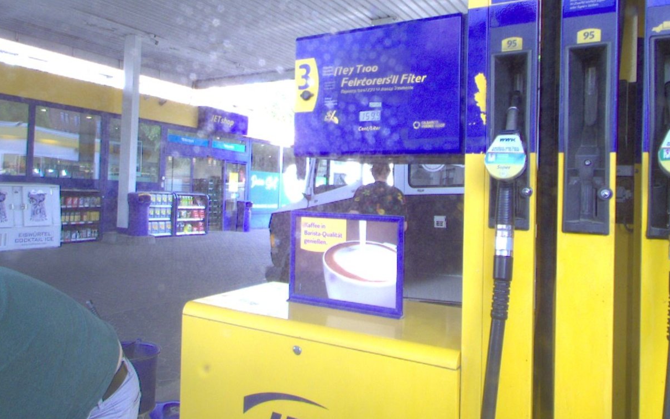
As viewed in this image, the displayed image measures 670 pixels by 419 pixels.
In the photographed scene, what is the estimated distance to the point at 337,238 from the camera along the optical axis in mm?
5756

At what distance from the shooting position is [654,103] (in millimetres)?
1243

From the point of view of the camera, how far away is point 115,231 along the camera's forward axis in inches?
502

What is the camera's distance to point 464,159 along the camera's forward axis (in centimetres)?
123

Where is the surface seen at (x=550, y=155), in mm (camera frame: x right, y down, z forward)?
(475, -117, 1247)

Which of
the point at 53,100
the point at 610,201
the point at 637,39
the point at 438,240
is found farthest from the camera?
the point at 53,100

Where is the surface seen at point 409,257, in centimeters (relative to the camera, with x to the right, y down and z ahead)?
(74, 46, 560)

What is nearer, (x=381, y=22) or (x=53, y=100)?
(x=381, y=22)

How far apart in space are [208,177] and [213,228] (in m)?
6.18

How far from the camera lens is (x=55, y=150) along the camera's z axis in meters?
16.2

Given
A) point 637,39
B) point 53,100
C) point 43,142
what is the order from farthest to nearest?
point 43,142 > point 53,100 > point 637,39

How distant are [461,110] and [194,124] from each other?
46.7 feet

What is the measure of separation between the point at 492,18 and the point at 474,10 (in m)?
0.05

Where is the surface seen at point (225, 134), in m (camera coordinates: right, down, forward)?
(-3.36, -2.22, 16.26)

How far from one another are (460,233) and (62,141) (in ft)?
48.2

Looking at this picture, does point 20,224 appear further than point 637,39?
Yes

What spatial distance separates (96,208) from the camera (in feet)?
39.1

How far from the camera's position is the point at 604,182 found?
1.30 m

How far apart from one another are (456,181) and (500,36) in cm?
37

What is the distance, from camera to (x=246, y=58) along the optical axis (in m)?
14.0

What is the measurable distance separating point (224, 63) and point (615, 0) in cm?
1450

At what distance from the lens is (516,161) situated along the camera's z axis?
112cm

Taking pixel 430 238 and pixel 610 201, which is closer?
pixel 610 201
